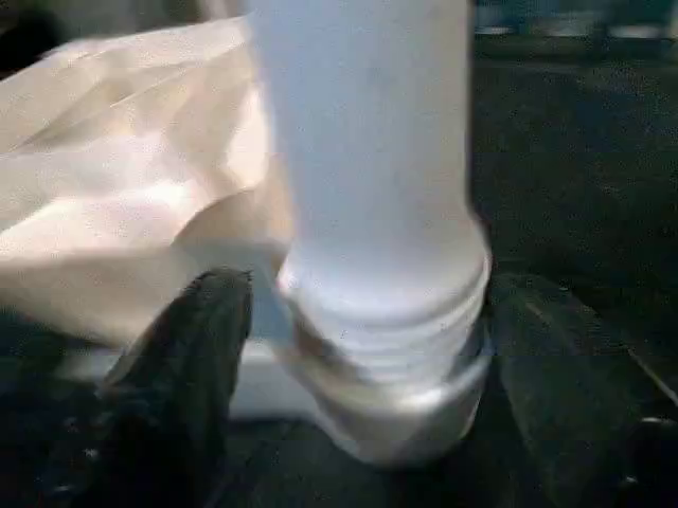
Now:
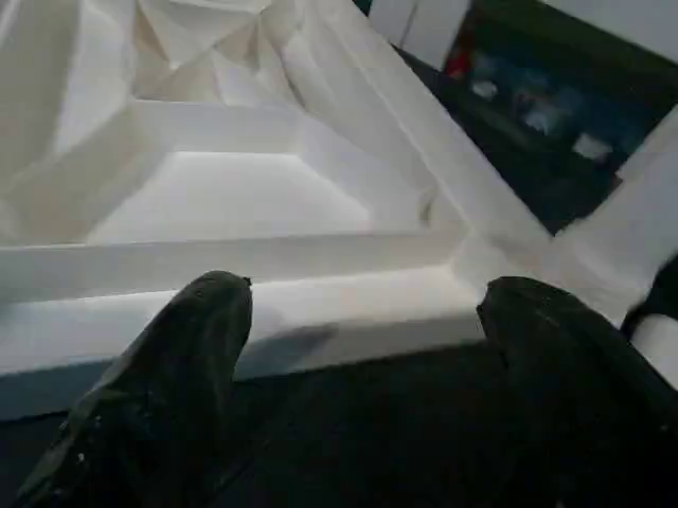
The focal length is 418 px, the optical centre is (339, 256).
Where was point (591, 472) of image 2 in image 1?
on the gripper
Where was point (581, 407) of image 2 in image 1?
on the gripper
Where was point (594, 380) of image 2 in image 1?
on the gripper
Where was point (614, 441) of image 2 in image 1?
on the gripper
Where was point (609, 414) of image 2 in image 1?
on the gripper
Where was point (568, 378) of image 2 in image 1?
on the gripper
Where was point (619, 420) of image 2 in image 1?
on the gripper
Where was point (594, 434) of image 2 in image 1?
on the gripper
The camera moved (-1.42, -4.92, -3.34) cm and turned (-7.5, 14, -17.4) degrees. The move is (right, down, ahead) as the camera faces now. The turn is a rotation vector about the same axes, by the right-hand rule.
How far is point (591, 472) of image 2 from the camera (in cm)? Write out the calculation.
Match in image 1: it moves with the camera, so can't triangulate
Depth ≈ 6.7 cm
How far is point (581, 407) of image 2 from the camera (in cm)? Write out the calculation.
Match in image 1: it moves with the camera, so can't triangulate
Depth ≈ 7.1 cm
